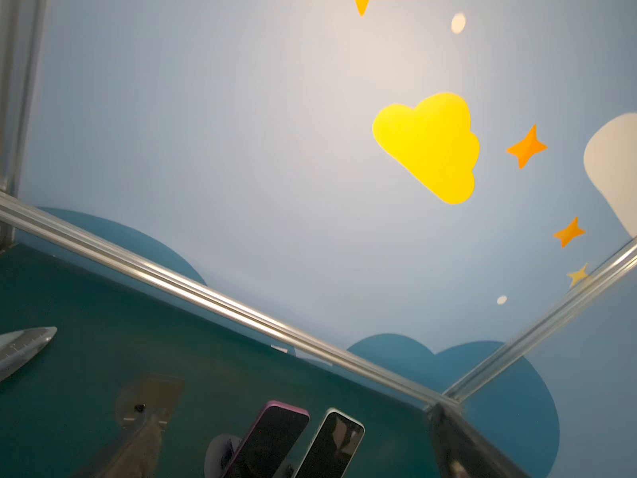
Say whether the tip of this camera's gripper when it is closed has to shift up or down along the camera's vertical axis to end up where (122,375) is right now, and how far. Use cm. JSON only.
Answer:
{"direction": "down", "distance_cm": 14.2}

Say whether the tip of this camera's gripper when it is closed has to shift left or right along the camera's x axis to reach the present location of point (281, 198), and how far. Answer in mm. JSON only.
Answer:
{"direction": "left", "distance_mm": 63}

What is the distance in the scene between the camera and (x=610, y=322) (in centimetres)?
69.0

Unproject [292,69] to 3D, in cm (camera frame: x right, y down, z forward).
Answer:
(-4.2, -23.3, 42.2)

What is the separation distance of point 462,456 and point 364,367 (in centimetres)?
68.2

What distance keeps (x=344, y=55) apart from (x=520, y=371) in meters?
0.86

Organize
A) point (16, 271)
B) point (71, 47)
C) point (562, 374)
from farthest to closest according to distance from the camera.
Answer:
point (562, 374) → point (16, 271) → point (71, 47)

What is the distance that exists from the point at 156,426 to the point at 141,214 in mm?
490

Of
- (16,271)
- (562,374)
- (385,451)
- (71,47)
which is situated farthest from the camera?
(562,374)

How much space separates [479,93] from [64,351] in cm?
75.5

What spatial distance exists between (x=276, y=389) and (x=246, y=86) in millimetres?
539

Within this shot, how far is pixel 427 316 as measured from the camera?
2.303ft

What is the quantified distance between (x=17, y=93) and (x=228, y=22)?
30.7cm

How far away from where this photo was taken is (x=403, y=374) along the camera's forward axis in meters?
0.79

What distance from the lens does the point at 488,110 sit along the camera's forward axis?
0.50m

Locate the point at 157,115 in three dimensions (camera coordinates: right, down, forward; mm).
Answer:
(-253, -178, 412)

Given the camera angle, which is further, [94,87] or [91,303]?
[91,303]

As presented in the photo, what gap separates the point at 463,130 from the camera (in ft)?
1.67

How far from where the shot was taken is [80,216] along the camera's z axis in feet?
1.48

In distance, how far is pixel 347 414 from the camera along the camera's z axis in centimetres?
63.2

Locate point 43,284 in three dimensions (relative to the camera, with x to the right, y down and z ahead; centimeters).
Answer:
(-47.2, 7.1, 40.9)

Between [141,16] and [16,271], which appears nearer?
[141,16]

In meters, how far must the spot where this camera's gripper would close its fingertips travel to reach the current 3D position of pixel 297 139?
0.43

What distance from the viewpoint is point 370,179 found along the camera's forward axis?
520 millimetres

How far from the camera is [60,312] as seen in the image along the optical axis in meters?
0.39

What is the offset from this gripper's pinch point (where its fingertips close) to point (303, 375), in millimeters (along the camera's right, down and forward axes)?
(-30, 259, 550)
